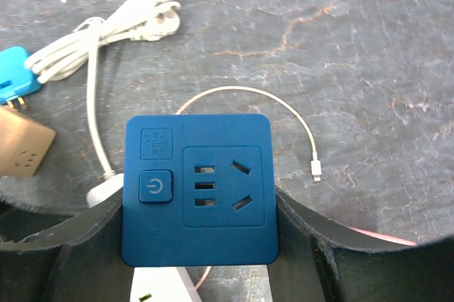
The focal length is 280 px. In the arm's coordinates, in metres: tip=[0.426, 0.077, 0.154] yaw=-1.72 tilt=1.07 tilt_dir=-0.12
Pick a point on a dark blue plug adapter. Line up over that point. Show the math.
Dark blue plug adapter: at (198, 213)
Going straight down, the gripper lands at: (201, 184)
Offset right in the picture: about 0.002 m
Offset up in the picture: about -0.014 m
Picture right, in the arm's axes = (cos(yaw), sin(yaw)) = (cos(-1.72), sin(-1.72)) = (-0.149, -0.989)
Picture up, in the arm's axes = (-sin(yaw), cos(yaw)) = (0.989, -0.149)
Move = offset right * picture right + offset up * picture up = 0.002 * (-0.149, -0.989) + (-0.014) * (0.989, -0.149) = (-0.014, 0.000) m
Goal = tip + move = (0.426, 0.077) + (-0.014, 0.000) = (0.412, 0.077) m
Length of the move = sqrt((-0.014)^2 + 0.000^2) = 0.014 m
Lined up before moving (within 0.02 m)? 0.014 < 0.02, so yes
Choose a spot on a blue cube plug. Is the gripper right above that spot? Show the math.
Blue cube plug: at (6, 81)
Going straight down, the gripper lands at: (201, 184)
Offset right in the picture: about -0.225 m
Offset up in the picture: about 0.122 m
Picture right, in the arm's axes = (cos(yaw), sin(yaw)) = (cos(-1.72), sin(-1.72)) = (-0.149, -0.989)
Picture up, in the arm's axes = (-sin(yaw), cos(yaw)) = (0.989, -0.149)
Move = offset right * picture right + offset up * picture up = -0.225 * (-0.149, -0.989) + 0.122 * (0.989, -0.149) = (0.154, 0.204) m
Goal = tip + move = (0.426, 0.077) + (0.154, 0.204) = (0.580, 0.281) m
Length of the move = sqrt(0.154^2 + 0.204^2) = 0.256 m
Lined up (within 0.02 m)? 0.256 >= 0.02, so no
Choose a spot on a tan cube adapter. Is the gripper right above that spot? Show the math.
Tan cube adapter: at (4, 142)
Going straight down, the gripper lands at: (201, 184)
Offset right in the picture: about -0.188 m
Offset up in the picture: about 0.045 m
Picture right, in the arm's axes = (cos(yaw), sin(yaw)) = (cos(-1.72), sin(-1.72)) = (-0.149, -0.989)
Picture up, in the arm's axes = (-sin(yaw), cos(yaw)) = (0.989, -0.149)
Move = offset right * picture right + offset up * picture up = -0.188 * (-0.149, -0.989) + 0.045 * (0.989, -0.149) = (0.073, 0.179) m
Goal = tip + move = (0.426, 0.077) + (0.073, 0.179) = (0.499, 0.256) m
Length of the move = sqrt(0.073^2 + 0.179^2) = 0.193 m
Lined up (within 0.02 m)? 0.193 >= 0.02, so no
